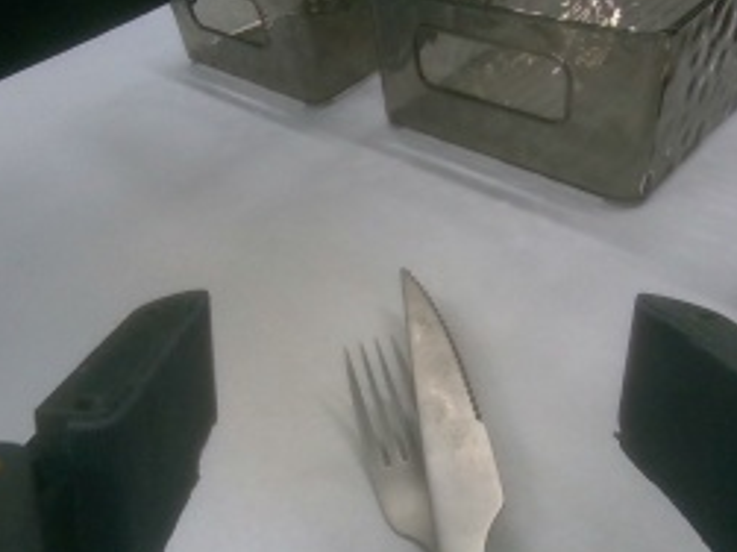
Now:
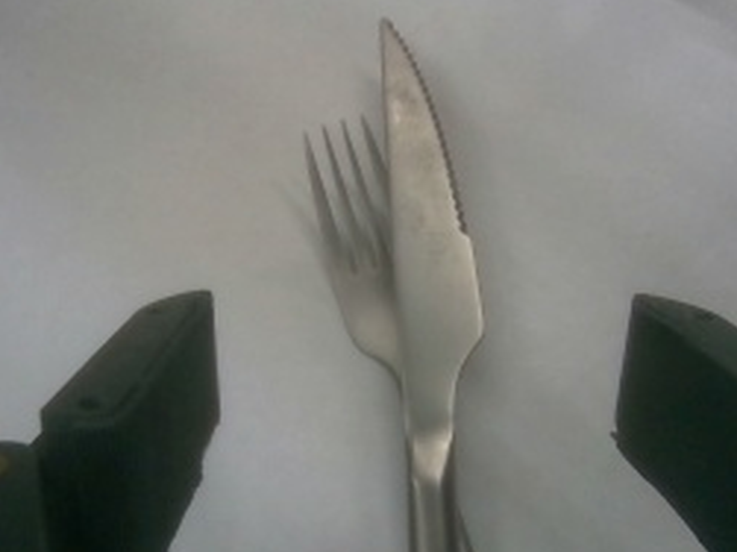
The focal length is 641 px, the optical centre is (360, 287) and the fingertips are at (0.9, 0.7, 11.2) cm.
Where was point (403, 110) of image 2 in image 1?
[422, 330]
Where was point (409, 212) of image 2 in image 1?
[432, 407]
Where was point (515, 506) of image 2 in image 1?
out of view
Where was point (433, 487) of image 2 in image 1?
out of view
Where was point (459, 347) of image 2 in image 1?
[484, 514]
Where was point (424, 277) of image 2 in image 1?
[448, 457]
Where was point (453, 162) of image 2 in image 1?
[466, 373]
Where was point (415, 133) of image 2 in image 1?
[433, 347]
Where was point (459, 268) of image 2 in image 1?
[478, 448]
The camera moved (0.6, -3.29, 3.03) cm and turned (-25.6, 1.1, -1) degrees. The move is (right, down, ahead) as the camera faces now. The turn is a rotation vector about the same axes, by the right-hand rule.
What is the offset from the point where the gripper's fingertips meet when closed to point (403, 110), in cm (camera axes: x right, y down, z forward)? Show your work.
Same point in image 1: (422, 330)
Lens distortion: small
With the camera's turn undone = (422, 330) rotated by (25.6, -1.1, 1) degrees = (415, 32)
Parallax in y = 32 - 110 = -78 px
Pixels from centre = 32 - 287 = -255 px
Depth = (focal length * move down - pixels from centre * move ahead) / parallax = (641 * (-3.29) - (-255) * 3.03) / (-78) = (-2108.89 - (-772.65)) / (-78) = -1336.24 / (-78) = 17.1 cm
Right of the camera = (x - centre x) * depth / focal length = (403 - 360) * 17.1 / 641 = 1.1 cm
Down from the camera = (y - centre y) * depth / focal length = (110 - 287) * 17.1 / 641 = -4.7 cm
From the fingertips = (right, down, depth) - fingertips = (1.1, -4.7, 17.1) - (0.9, 0.7, 11.2) = (0.2, -5.4, 5.9) cm
If I closed now, would that point be between the fingertips? no
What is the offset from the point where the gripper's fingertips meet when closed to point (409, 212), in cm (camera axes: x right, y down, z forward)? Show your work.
Same point in image 1: (432, 407)
Lens distortion: small
With the camera's turn undone = (432, 407) rotated by (25.6, -1.1, 1) degrees = (421, 117)
Parallax in y = 117 - 212 = -95 px
Pixels from centre = 117 - 287 = -170 px
Depth = (focal length * move down - pixels from centre * move ahead) / parallax = (641 * (-3.29) - (-170) * 3.03) / (-95) = (-2108.89 - (-515.1)) / (-95) = -1593.79 / (-95) = 16.8 cm
Right of the camera = (x - centre x) * depth / focal length = (409 - 360) * 16.8 / 641 = 1.3 cm
Down from the camera = (y - centre y) * depth / focal length = (212 - 287) * 16.8 / 641 = -2.0 cm
From the fingertips = (right, down, depth) - fingertips = (1.3, -2.0, 16.8) - (0.9, 0.7, 11.2) = (0.4, -2.7, 5.6) cm
If I closed now, would that point be between the fingertips? no
